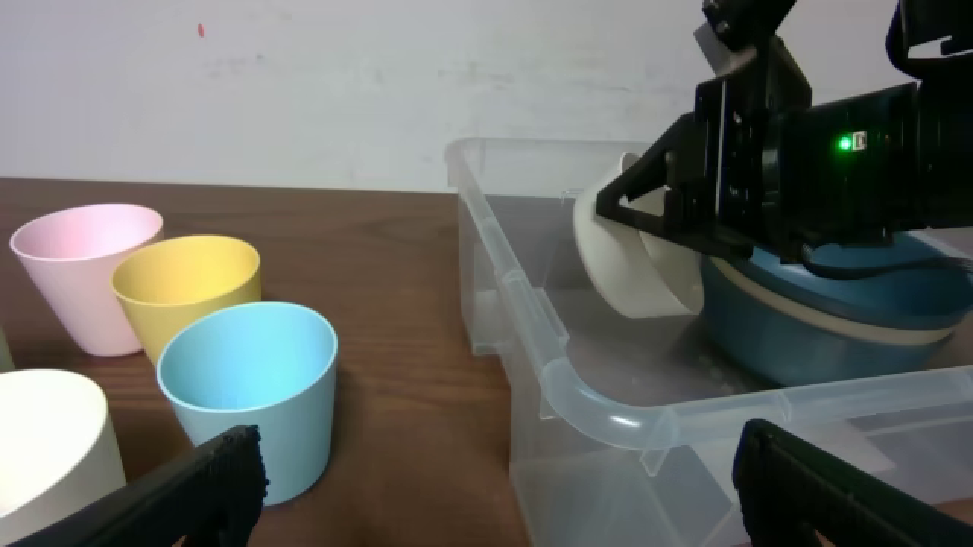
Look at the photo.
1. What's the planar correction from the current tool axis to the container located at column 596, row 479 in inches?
1.7 right, 3.3 down
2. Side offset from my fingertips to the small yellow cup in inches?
7.6 left
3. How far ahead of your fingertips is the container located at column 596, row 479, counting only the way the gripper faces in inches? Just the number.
2.6
